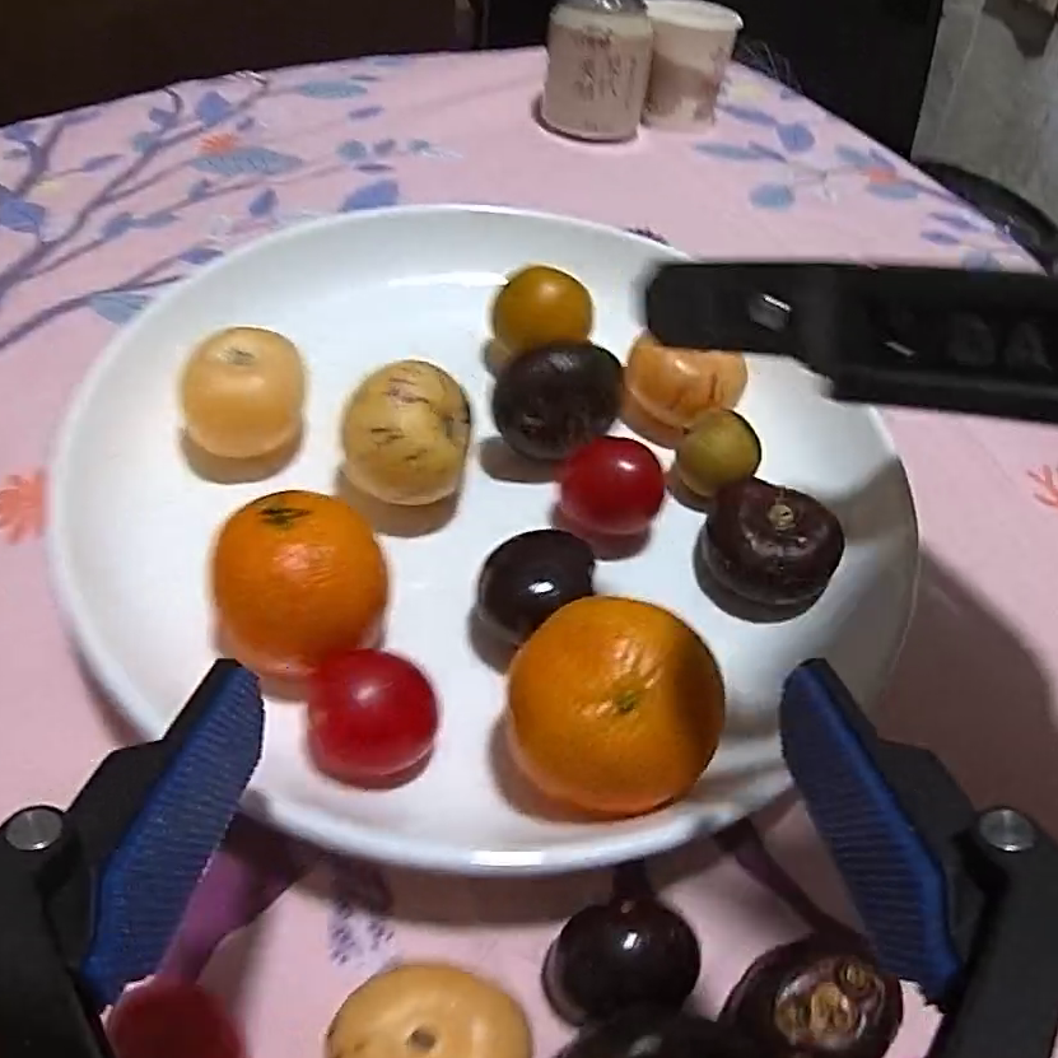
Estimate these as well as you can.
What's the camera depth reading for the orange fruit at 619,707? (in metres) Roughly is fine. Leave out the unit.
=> 0.15
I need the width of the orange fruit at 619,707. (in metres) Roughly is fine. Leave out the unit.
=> 0.04
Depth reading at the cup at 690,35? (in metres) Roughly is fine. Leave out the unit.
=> 0.44
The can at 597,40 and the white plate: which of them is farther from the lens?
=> can
